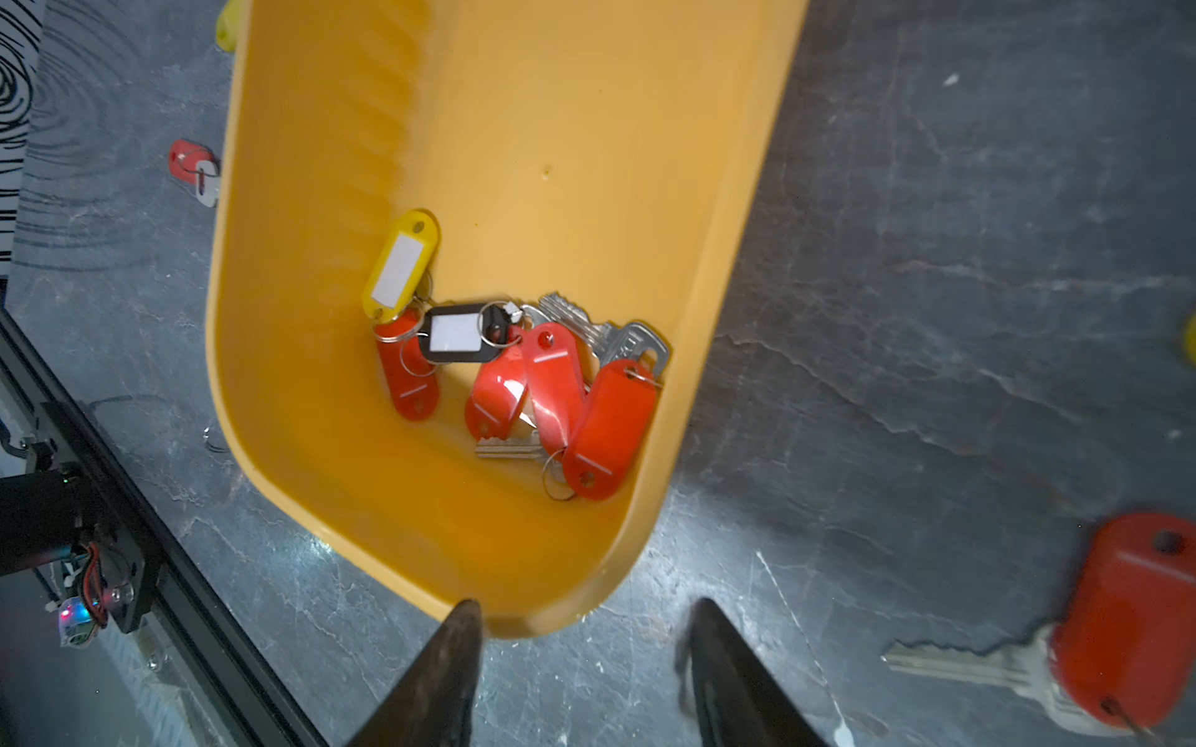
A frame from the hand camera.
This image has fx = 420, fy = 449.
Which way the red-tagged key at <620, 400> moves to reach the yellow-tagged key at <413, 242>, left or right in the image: left.
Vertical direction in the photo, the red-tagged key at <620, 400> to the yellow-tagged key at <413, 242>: up.
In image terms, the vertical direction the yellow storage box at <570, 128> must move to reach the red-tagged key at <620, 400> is down.
